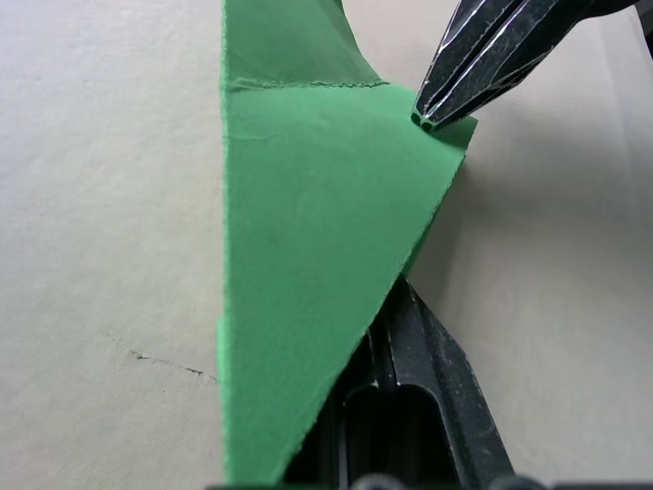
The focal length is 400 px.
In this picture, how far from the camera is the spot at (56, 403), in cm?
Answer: 6.9 centimeters
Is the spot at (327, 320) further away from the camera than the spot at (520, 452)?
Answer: no
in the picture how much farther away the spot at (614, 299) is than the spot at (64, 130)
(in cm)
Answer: 3.8 centimeters
